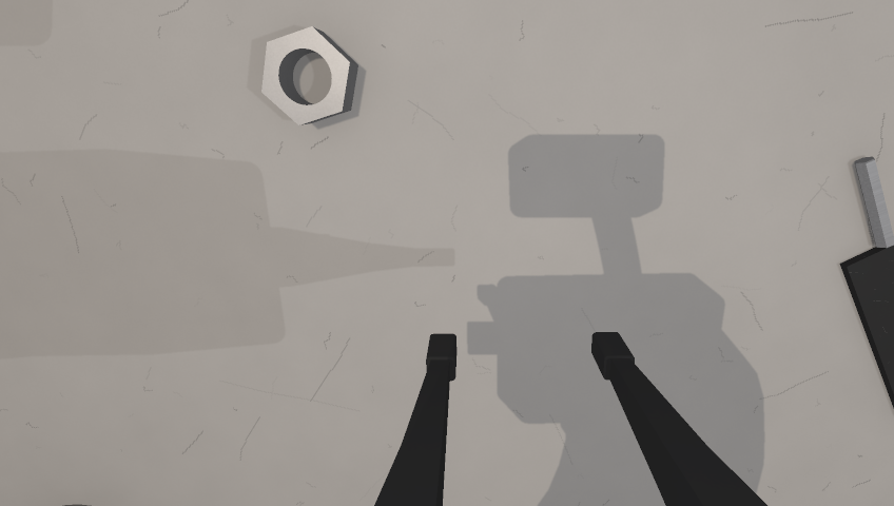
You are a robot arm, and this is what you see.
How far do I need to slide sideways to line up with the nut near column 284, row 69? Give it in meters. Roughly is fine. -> left 0.09 m
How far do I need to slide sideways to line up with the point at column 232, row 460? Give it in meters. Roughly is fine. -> left 0.14 m
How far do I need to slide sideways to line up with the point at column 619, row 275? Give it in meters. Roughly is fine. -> right 0.05 m
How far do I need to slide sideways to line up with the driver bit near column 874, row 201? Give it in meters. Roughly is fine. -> right 0.16 m
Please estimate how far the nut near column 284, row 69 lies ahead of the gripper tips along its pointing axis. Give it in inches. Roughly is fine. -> about 3 in
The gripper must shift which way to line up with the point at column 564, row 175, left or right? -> right
